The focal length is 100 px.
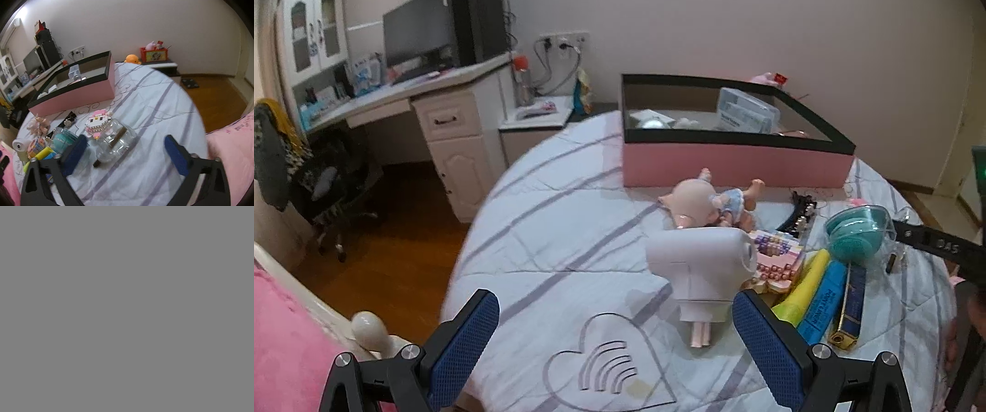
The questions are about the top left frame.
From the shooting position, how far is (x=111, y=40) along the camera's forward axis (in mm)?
1047

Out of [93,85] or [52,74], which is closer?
[93,85]

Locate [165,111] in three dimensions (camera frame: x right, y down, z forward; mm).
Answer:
(67, 5, 152)

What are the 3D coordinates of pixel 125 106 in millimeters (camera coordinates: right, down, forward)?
(1, -4, 179)

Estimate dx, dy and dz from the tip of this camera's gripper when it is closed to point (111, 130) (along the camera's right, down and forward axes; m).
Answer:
(-0.018, -0.008, -0.004)

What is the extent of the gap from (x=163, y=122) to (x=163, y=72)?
1070 mm

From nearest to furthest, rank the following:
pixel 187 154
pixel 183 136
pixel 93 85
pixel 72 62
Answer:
pixel 187 154 < pixel 183 136 < pixel 93 85 < pixel 72 62

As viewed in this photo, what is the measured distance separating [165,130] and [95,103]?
5.92 inches

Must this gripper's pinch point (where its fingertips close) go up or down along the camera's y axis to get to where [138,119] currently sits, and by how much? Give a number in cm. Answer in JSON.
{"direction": "up", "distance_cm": 2.0}

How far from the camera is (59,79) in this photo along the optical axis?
364mm

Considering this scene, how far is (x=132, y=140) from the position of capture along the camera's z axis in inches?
4.99

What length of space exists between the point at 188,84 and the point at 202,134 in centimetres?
150.4

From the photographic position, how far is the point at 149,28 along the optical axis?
0.933 meters

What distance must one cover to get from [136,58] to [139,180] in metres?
1.128

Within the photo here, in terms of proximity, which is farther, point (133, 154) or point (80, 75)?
point (80, 75)

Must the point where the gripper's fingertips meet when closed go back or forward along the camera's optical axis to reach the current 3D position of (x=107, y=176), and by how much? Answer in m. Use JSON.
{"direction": "back", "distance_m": 0.030}

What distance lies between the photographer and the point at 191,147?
3.95 inches

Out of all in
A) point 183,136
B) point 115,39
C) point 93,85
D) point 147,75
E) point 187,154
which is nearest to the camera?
point 187,154

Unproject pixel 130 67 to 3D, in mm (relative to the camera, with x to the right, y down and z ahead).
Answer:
(19, -135, 301)

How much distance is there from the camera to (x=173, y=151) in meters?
0.083

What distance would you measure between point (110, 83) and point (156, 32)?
4.369 feet

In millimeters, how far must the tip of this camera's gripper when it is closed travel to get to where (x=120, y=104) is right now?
72

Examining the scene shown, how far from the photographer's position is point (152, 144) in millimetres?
118

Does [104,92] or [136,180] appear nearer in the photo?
[136,180]

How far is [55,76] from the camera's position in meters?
0.352

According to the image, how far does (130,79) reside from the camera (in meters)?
0.245

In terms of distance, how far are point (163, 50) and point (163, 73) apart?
0.298 m
